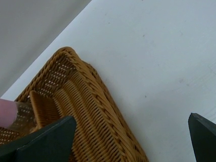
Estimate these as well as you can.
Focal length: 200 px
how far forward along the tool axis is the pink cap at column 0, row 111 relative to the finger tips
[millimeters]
Looks like 105 mm.
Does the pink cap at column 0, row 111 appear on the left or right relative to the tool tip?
The pink cap at column 0, row 111? left.
